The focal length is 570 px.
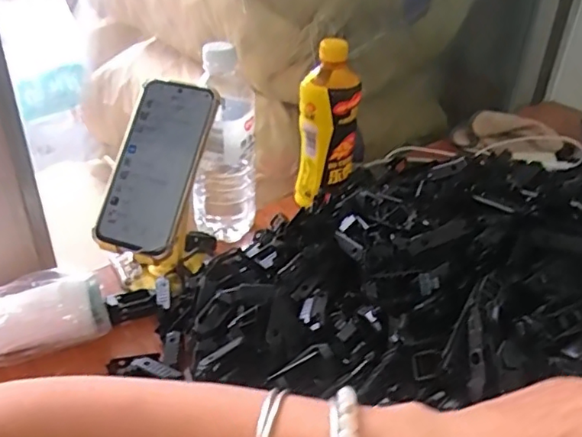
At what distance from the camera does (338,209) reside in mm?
497

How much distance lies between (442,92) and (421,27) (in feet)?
1.479

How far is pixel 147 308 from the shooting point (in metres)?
0.535

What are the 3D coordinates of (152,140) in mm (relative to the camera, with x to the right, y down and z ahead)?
(-132, -74, 541)

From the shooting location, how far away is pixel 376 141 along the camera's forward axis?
2.941 feet

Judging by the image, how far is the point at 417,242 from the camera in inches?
16.33

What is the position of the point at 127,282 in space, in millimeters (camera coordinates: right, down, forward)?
(-157, 61, 545)

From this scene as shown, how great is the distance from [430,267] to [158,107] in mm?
297

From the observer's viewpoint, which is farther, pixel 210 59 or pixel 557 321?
pixel 210 59

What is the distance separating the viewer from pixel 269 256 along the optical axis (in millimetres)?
522

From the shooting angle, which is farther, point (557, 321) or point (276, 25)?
point (276, 25)

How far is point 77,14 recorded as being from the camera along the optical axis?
174.6 centimetres

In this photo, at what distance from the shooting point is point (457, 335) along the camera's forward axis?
0.350 meters

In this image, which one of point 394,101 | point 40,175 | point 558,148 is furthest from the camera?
point 40,175

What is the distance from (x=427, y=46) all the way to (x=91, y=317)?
62.5cm

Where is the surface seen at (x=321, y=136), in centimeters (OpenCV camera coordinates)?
(3.5, -9.3, 64.3)

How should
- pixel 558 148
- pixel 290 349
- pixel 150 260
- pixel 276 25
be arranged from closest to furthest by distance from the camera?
pixel 290 349
pixel 150 260
pixel 276 25
pixel 558 148

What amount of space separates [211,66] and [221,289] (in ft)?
0.721

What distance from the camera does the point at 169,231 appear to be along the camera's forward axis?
0.513 m

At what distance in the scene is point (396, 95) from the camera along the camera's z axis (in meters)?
0.878

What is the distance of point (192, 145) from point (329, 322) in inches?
8.34

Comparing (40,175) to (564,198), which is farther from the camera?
(40,175)

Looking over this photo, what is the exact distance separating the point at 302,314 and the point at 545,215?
201 mm
